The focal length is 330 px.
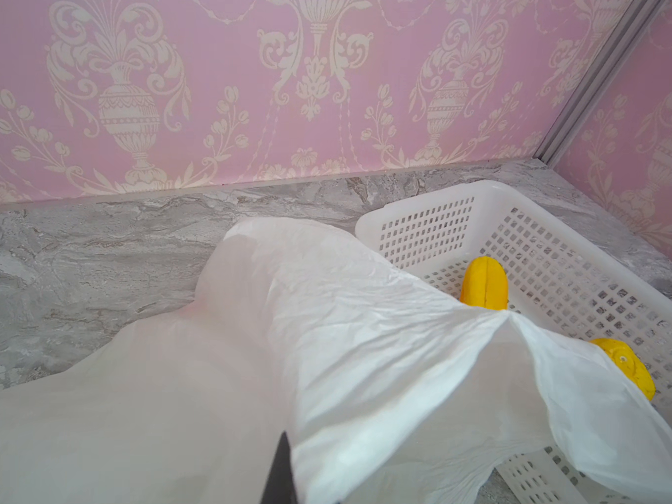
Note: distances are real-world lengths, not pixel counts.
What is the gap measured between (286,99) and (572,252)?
449 mm

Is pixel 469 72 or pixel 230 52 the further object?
pixel 469 72

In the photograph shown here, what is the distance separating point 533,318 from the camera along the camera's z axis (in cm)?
48.1

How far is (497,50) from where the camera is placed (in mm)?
629

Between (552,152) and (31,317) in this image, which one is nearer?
(31,317)

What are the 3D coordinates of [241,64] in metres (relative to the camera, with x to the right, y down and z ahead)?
(-0.141, -0.257, 0.481)

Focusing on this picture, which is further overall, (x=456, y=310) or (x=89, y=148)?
(x=89, y=148)

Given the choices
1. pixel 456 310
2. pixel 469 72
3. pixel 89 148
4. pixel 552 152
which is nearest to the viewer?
pixel 456 310

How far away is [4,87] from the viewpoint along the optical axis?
391 millimetres

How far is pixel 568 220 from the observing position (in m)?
0.667

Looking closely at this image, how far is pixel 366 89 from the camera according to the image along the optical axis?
0.583 meters

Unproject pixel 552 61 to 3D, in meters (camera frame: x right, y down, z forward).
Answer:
(0.409, -0.341, 0.690)

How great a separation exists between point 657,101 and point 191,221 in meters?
0.855

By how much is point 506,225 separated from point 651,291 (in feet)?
0.530

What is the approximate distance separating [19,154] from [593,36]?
1004 millimetres

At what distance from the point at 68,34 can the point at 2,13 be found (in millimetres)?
64

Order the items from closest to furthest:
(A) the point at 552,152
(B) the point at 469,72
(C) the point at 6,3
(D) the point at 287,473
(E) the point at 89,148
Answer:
(D) the point at 287,473
(C) the point at 6,3
(E) the point at 89,148
(B) the point at 469,72
(A) the point at 552,152

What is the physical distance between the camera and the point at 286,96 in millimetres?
539

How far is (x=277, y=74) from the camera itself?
0.510 metres

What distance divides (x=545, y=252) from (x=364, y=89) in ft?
1.187

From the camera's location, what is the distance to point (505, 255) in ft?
1.659

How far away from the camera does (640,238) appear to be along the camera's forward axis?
2.180 feet

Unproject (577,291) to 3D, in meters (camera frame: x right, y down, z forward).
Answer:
(0.296, 0.046, 0.449)
